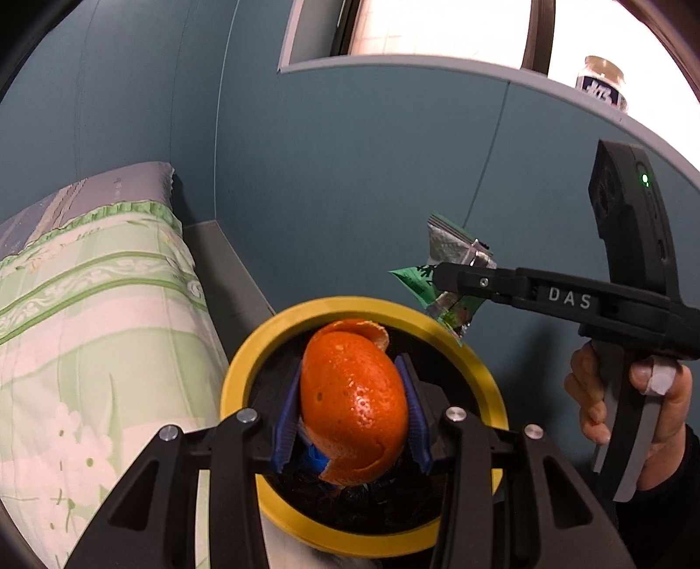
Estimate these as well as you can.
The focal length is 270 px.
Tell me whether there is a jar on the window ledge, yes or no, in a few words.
Yes, there is.

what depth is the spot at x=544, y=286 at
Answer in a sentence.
It's roughly 9.3 centimeters from the lens.

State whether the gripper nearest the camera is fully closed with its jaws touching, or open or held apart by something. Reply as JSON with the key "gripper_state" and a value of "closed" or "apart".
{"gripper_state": "apart"}

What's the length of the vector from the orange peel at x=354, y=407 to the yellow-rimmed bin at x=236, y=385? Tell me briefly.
Roughly 15.9 centimeters.

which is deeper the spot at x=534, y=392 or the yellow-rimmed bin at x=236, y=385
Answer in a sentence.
The spot at x=534, y=392 is further away.

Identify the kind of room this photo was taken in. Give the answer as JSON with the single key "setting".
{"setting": "bedroom"}

